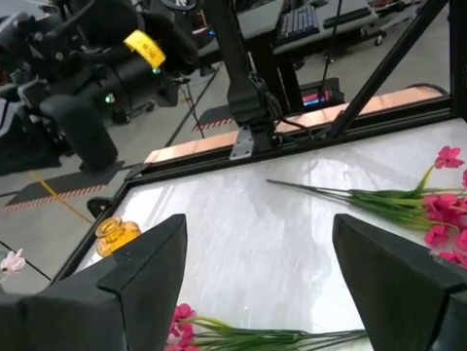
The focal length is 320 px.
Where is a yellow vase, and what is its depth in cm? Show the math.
Position in the image: (117, 234)
Endpoints: (97, 244), (131, 221)
Apparent size = sqrt((131 - 97)^2 + (244 - 221)^2) = 41 px
True size ≈ 6.3 cm
Depth = focal length * true size / apparent size = 320 * 6.3 / 41 = 49.2 cm
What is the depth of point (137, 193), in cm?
77.8
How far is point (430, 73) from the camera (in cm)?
238.9
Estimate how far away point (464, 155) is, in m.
0.485
